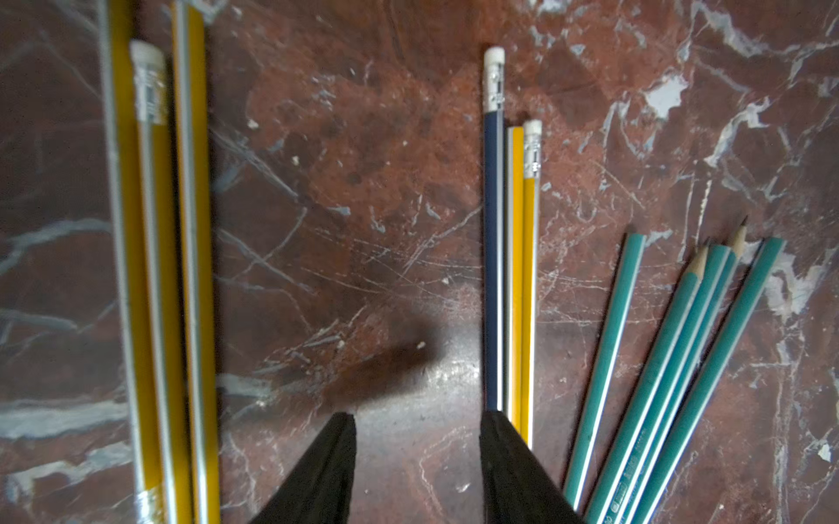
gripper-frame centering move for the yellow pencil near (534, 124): 4.2 centimeters right and 8.1 centimeters up
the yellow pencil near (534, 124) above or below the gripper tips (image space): above
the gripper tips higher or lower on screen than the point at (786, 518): higher
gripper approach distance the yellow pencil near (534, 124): 5.3 centimeters
